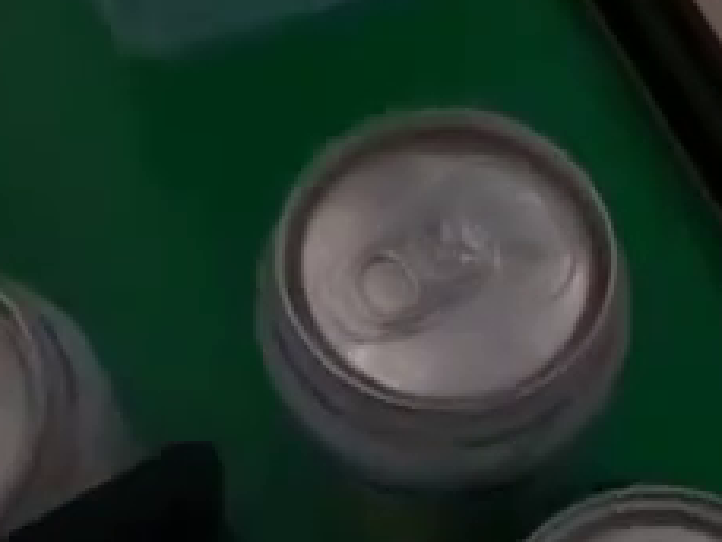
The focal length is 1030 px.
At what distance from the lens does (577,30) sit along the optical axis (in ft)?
1.117

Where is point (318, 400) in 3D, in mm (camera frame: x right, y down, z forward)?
(-6, 20, 161)

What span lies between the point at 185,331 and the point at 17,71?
0.110 meters

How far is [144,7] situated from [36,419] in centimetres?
19.6

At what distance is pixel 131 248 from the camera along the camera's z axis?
12.16 inches

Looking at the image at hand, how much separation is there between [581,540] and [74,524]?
0.273 feet

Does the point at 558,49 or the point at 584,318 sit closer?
the point at 584,318

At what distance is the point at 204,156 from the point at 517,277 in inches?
7.11

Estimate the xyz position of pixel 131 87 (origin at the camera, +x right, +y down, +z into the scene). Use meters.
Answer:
(-0.073, -0.058, 0.336)

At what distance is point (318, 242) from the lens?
0.167m

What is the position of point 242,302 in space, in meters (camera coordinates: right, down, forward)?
(-0.034, 0.009, 0.300)

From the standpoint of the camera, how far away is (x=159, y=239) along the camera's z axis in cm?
31.0

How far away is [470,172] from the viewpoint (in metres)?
0.170

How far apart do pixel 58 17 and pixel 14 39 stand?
0.053 feet

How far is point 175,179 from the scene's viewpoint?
319 millimetres

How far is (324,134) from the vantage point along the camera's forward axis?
1.066ft

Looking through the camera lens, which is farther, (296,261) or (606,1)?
(606,1)

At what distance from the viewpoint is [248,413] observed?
0.284 metres

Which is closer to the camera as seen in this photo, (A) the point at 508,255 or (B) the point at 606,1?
(A) the point at 508,255

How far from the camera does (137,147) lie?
1.067 feet

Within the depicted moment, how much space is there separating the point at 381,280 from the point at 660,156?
183 mm
